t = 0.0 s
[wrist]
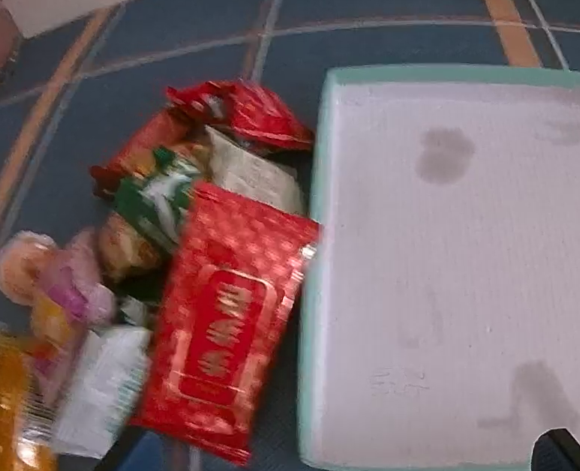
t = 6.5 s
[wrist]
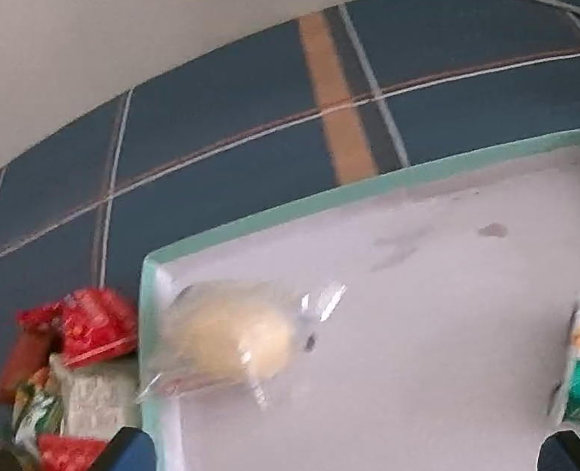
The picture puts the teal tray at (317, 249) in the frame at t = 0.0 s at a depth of 21 centimetres.
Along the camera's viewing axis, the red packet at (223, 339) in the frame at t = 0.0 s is 20 centimetres out.
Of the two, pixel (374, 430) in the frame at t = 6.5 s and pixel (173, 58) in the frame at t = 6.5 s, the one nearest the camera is pixel (374, 430) in the frame at t = 6.5 s.
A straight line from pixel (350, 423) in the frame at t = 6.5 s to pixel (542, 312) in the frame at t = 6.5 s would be 12 centimetres long.
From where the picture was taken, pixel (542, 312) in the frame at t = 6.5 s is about 21 centimetres away.
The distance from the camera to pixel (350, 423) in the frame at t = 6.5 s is 22 centimetres.
